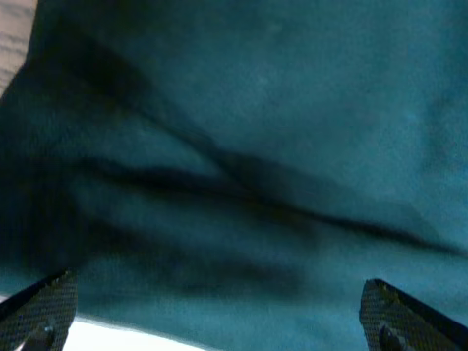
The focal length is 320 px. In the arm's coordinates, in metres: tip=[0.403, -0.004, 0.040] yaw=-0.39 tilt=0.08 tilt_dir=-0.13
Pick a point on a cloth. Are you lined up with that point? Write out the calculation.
Cloth: pixel (251, 153)
Where the gripper would land: (210, 218)
Gap right in the picture ≈ 0.016 m
Gap up in the picture ≈ 0.027 m
Picture right, in the arm's axes = (cos(yaw), sin(yaw)) = (cos(-0.39), sin(-0.39)) = (0.925, -0.380)
Picture up, in the arm's axes = (-sin(yaw), cos(yaw)) = (0.380, 0.925)
Move = gap right · picture right + gap up · picture up = 0.016 · (0.925, -0.380) + 0.027 · (0.380, 0.925) = (0.025, 0.019) m
Target = tip + move = (0.403, -0.004) + (0.025, 0.019) = (0.428, 0.015) m
Distance to move = √(0.025² + 0.019²) = 0.031 m
Lined up (within 0.02 m)? 0.031 ≥ 0.02, so no
